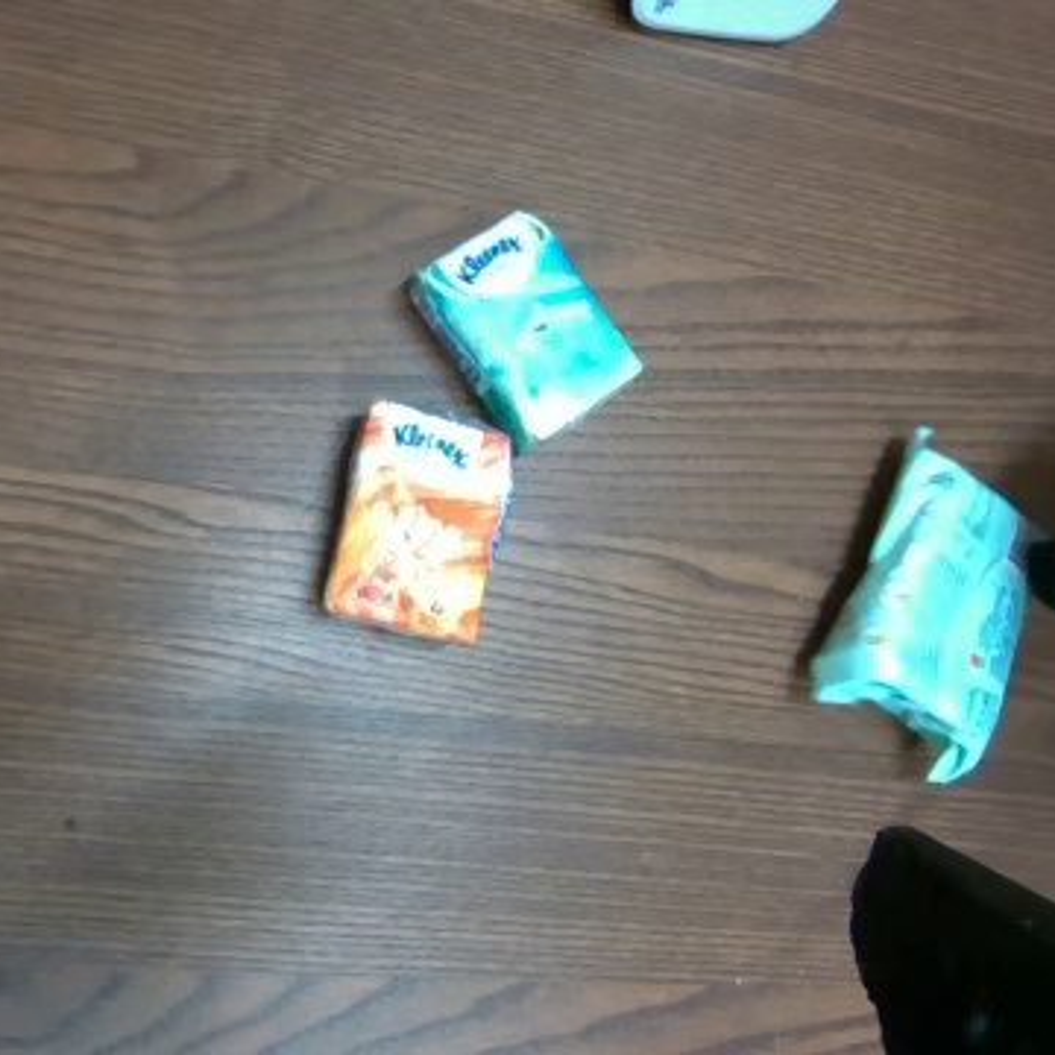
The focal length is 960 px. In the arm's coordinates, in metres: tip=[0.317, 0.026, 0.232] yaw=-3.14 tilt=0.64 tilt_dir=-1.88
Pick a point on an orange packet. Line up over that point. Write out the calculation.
Orange packet: pixel (429, 487)
Spot straight below the gripper: (243, 730)
Error right in the picture ~ 0.056 m
Error up in the picture ~ 0.081 m
Picture right, in the arm's axes = (cos(yaw), sin(yaw)) = (cos(-3.14), sin(-3.14)) = (-1.000, -0.002)
Picture up, in the arm's axes = (-sin(yaw), cos(yaw)) = (0.002, -1.000)
Move = error right * picture right + error up * picture up = 0.056 * (-1.000, -0.002) + 0.081 * (0.002, -1.000) = (-0.056, -0.081) m
Goal = tip + move = (0.317, 0.026) + (-0.056, -0.081) = (0.261, -0.055) m
Distance to move = sqrt((-0.056)**2 + (-0.081)**2) = 0.098 m
Lined up before moving (within 0.02 m)? 0.098 >= 0.02, so no
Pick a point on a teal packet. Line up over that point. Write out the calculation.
Teal packet: pixel (915, 657)
Spot straight below the gripper: (243, 730)
Error right in the picture ~ 0.238 m
Error up in the picture ~ 0.027 m
Picture right, in the arm's axes = (cos(yaw), sin(yaw)) = (cos(-3.14), sin(-3.14)) = (-1.000, -0.002)
Picture up, in the arm's axes = (-sin(yaw), cos(yaw)) = (0.002, -1.000)
Move = error right * picture right + error up * picture up = 0.238 * (-1.000, -0.002) + 0.027 * (0.002, -1.000) = (-0.238, -0.027) m
Goal = tip + move = (0.317, 0.026) + (-0.238, -0.027) = (0.079, -0.001) m
Distance to move = sqrt((-0.238)**2 + (-0.027)**2) = 0.240 m
Lined up before moving (within 0.02 m)? 0.240 >= 0.02, so no
